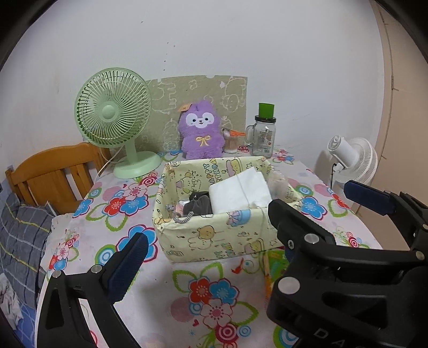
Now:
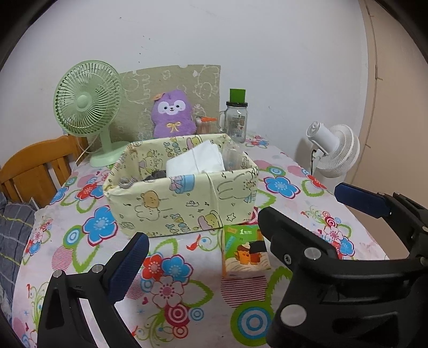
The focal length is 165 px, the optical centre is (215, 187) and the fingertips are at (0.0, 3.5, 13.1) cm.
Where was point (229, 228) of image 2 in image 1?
[272, 253]
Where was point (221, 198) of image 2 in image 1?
[269, 228]
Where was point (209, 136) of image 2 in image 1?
[247, 158]
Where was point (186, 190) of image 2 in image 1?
[241, 223]
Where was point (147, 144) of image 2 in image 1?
[186, 165]
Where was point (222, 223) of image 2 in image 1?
[265, 248]
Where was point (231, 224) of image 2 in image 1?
[271, 248]
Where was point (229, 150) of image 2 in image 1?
[276, 181]
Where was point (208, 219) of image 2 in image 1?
[253, 245]
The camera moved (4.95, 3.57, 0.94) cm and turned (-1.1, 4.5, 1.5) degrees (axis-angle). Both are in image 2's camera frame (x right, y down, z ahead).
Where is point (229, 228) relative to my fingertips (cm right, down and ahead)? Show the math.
In image 1: (272, 253)
Lens distortion: too large to triangulate
Depth: about 21.4 cm
Right of the camera: about 1.8 cm
Down from the camera: about 5.5 cm
From the fingertips = (right, down, depth) - fingertips = (1.8, 5.5, 21.4) - (0.0, 3.5, 13.1) = (1.8, 2.0, 8.3) cm
If I closed now, would that point be between the fingertips? no
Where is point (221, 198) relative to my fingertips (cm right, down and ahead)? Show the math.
In image 1: (269, 228)
Lens distortion: too large to triangulate
Depth: about 20.5 cm
Right of the camera = (x - centre x) * depth / focal length = (221 - 215) * 20.5 / 165 = 0.7 cm
Down from the camera = (y - centre y) * depth / focal length = (198 - 187) * 20.5 / 165 = 1.4 cm
From the fingertips = (right, down, depth) - fingertips = (0.7, 1.4, 20.5) - (0.0, 3.5, 13.1) = (0.7, -2.1, 7.4) cm
If I closed now, would that point be between the fingertips? no
